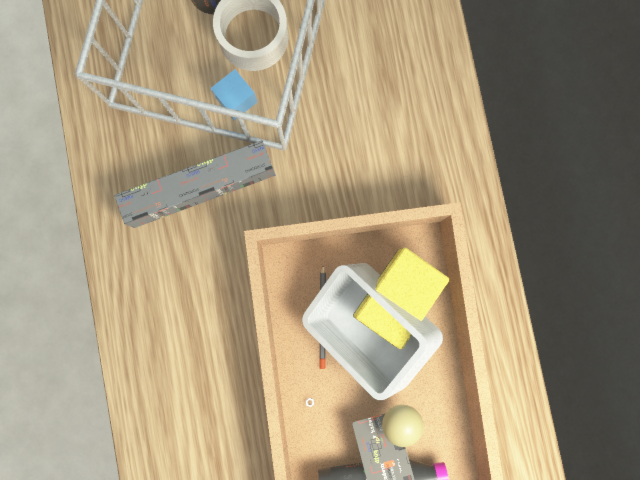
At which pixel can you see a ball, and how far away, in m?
[402, 425], 0.747 m

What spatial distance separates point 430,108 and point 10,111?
4.072ft

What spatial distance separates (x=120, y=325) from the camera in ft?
2.794

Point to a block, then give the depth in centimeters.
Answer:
(234, 93), 83.8 centimeters

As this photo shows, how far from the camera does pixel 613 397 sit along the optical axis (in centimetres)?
96.0

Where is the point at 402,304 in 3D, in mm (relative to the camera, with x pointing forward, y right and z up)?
(760, 95, -74)

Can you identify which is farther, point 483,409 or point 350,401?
point 350,401

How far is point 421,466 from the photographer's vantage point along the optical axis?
0.797 metres

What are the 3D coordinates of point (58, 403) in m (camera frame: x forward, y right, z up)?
(1.617, -0.638, -0.399)

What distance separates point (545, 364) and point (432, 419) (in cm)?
48.9

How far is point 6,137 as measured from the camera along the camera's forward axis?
65.99 inches

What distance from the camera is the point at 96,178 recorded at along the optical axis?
86.9 centimetres

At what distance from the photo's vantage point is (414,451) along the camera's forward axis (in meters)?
0.834

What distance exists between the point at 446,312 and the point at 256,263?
255 mm

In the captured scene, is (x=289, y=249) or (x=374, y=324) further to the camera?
(x=289, y=249)

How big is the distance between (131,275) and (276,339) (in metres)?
0.205

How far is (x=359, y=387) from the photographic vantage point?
0.842 m

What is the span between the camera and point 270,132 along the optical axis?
2.868 ft
